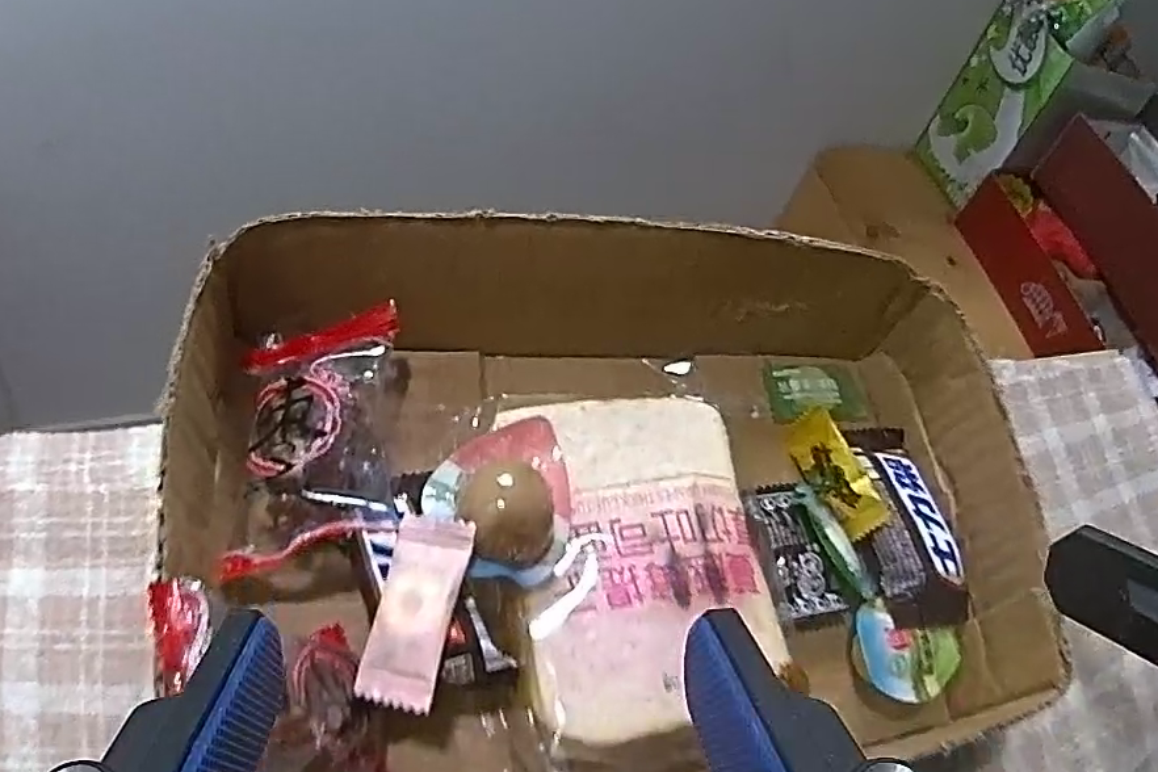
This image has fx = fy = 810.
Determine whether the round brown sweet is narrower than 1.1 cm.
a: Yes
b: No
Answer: b
